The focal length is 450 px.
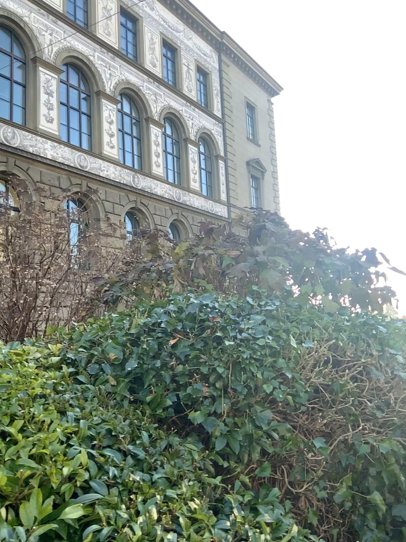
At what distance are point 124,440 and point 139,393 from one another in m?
0.35

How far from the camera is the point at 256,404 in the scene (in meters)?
1.85

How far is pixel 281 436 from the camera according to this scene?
1.82m

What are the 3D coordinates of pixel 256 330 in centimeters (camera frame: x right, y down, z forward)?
(24, 29, 200)

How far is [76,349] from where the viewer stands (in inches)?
77.0

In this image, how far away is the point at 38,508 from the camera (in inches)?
43.0

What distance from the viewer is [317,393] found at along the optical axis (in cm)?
208

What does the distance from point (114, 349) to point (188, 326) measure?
0.34m

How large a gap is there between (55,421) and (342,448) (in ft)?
4.05

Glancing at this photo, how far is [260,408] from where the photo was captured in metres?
1.82

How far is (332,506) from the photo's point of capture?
74.4 inches

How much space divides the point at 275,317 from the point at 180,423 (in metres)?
0.74

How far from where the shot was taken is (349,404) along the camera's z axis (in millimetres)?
2064

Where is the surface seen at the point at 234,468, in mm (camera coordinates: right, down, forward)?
(120, 746, 1651)

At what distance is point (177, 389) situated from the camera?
188 cm

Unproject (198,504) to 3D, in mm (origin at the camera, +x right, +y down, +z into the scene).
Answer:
(-10, 711, 1337)

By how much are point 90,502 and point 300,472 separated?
3.41 ft
